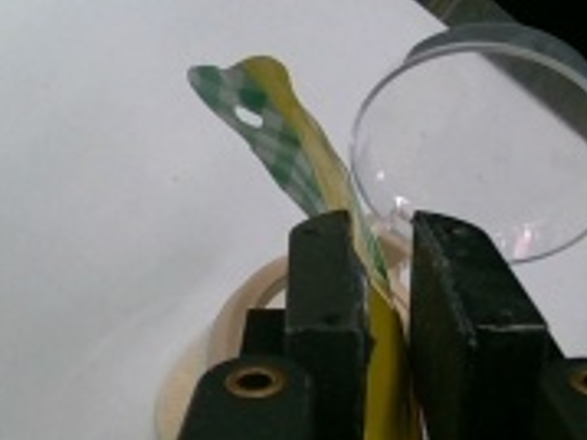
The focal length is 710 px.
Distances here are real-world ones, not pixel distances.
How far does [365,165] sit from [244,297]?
2.21 inches

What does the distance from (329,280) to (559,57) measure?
4.98 inches

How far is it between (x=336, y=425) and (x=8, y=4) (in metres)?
0.327

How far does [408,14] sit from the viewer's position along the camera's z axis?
1.485ft

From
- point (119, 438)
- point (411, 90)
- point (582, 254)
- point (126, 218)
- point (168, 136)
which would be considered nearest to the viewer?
point (411, 90)

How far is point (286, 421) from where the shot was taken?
6.6 centimetres

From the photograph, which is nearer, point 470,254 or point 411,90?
point 470,254

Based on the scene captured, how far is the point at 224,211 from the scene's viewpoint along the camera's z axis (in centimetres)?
34.3

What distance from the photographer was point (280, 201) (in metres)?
0.357

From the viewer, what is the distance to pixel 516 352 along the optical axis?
76 millimetres

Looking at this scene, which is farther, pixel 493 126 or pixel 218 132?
pixel 218 132

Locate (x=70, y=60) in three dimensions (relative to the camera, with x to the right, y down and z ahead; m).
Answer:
(-0.106, -0.075, 0.347)

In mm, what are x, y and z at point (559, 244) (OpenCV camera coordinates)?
(82, 8, 218)

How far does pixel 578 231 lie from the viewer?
0.699ft

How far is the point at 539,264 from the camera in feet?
1.326

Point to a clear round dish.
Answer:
(490, 142)

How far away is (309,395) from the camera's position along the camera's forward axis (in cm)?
7.1
